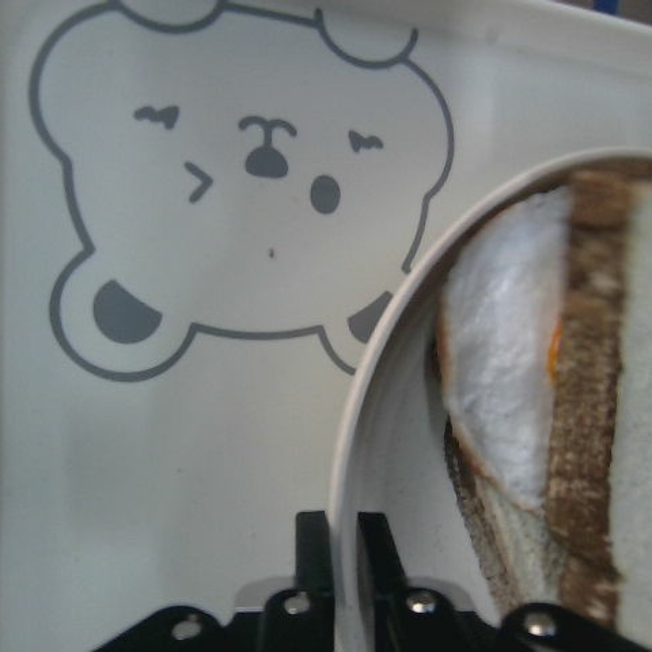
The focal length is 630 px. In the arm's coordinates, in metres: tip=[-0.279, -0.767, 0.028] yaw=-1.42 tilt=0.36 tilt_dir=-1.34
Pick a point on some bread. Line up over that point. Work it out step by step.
Bread: pixel (617, 539)
Spot straight below the gripper: (298, 512)
Error right in the picture ≈ 0.070 m
Error up in the picture ≈ 0.001 m
Picture right, in the arm's axes = (cos(yaw), sin(yaw)) = (cos(-1.42), sin(-1.42)) = (0.150, -0.989)
Picture up, in the arm's axes = (-sin(yaw), cos(yaw)) = (0.989, 0.150)
Move = error right * picture right + error up * picture up = 0.070 * (0.150, -0.989) + 0.001 * (0.989, 0.150) = (0.011, -0.069) m
Target = tip + move = (-0.279, -0.767) + (0.011, -0.069) = (-0.268, -0.836) m
Distance to move = sqrt(0.011^2 + (-0.069)^2) = 0.070 m
Already lined up (within 0.02 m)? 0.070 >= 0.02, so no
